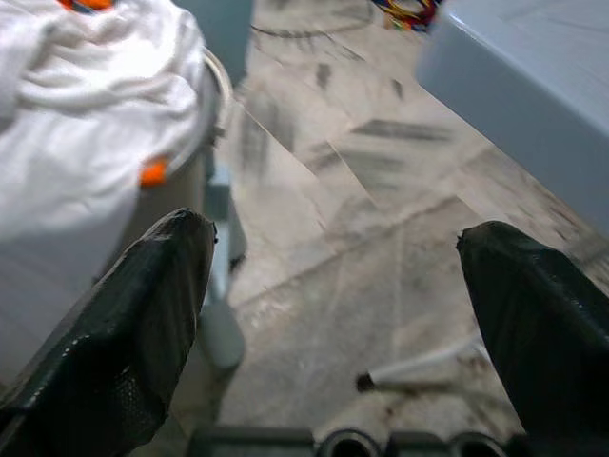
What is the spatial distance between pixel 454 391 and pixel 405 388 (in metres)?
0.107

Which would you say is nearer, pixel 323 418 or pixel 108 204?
pixel 108 204

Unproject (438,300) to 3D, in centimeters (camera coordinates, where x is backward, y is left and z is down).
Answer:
(-93.6, -32.8, 18.4)

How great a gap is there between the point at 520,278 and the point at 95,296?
2.93 inches

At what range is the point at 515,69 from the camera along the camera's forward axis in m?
0.197

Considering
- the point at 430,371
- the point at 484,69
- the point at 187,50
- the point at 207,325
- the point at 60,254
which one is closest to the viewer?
the point at 484,69

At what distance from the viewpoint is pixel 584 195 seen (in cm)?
19.4

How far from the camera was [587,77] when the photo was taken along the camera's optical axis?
192mm

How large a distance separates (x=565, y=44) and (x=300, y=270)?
0.772 m

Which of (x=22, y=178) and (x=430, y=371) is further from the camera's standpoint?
(x=430, y=371)

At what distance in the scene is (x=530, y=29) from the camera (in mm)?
211

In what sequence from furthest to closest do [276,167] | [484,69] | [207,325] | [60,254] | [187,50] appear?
[276,167] → [207,325] → [187,50] → [60,254] → [484,69]

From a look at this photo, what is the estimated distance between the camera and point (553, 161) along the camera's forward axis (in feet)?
0.652

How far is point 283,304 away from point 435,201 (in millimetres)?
546

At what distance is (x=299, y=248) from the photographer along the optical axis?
97.0cm

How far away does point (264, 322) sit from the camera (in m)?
0.859

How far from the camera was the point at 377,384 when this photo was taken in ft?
2.635

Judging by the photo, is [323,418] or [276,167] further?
[276,167]

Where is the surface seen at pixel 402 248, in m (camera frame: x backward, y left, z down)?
(-1.007, -0.260, 0.064)

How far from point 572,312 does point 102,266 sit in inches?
12.90

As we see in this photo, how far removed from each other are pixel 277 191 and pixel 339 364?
0.475m

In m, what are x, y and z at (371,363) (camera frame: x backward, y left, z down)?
(-0.836, -0.148, 0.301)

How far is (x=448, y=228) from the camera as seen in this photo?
3.485 ft
